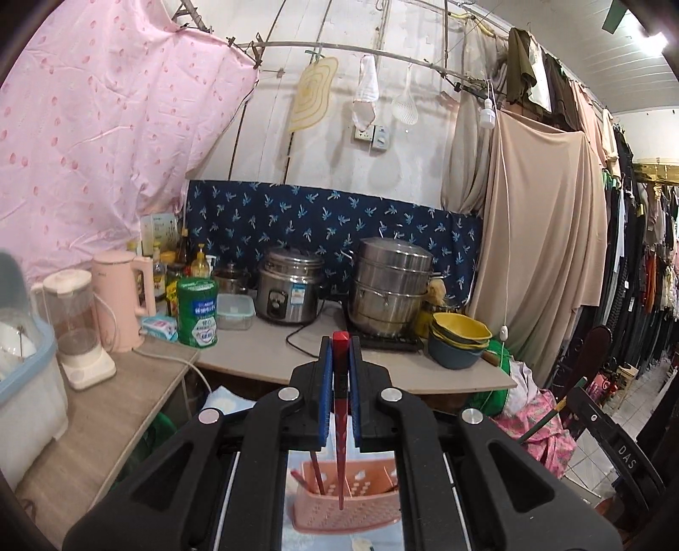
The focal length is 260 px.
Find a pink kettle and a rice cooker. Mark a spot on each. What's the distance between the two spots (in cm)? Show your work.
Pink kettle: at (121, 301), depth: about 46.4 cm
Rice cooker: at (289, 288), depth: about 89.0 cm
Difference in the image plane: about 35.2 cm
Depth difference = 89.0 - 46.4 = 42.6 cm
Distance = sqrt(difference in the image plane^2 + depth difference^2) = sqrt(35.2^2 + 42.6^2) = 55.3 cm
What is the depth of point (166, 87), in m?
0.61
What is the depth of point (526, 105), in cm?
90.5
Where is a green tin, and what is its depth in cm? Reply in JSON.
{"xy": [197, 312], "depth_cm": 63.0}
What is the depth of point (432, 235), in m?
1.19
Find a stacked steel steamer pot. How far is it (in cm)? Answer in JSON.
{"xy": [393, 288], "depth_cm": 83.0}
